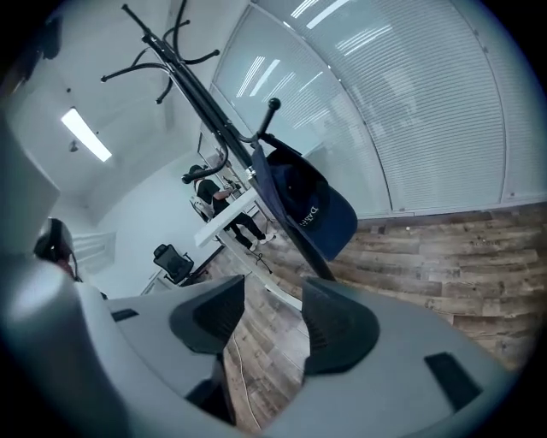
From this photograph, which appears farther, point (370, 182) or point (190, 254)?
point (190, 254)

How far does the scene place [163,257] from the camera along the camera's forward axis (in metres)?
2.057

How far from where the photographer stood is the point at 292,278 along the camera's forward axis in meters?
1.171

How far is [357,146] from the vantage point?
838 mm

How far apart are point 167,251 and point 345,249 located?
9.949 feet

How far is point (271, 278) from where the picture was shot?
4.362 feet

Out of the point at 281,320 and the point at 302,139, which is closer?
the point at 281,320

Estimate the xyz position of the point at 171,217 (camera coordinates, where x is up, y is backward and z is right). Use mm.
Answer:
(-59, -2397, -2235)

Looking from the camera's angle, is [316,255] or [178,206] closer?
[316,255]

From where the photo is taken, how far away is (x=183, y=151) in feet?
8.498

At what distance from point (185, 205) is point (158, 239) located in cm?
95.5

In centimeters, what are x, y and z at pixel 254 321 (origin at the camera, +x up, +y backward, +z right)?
(-94.2, -95.2, -17.2)

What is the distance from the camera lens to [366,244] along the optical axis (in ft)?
3.163

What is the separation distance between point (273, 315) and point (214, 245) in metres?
2.364

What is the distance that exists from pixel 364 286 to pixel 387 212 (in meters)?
0.729

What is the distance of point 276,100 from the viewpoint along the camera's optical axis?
168 mm

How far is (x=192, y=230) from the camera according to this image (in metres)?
2.618

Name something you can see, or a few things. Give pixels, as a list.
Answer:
- cap (309, 205)
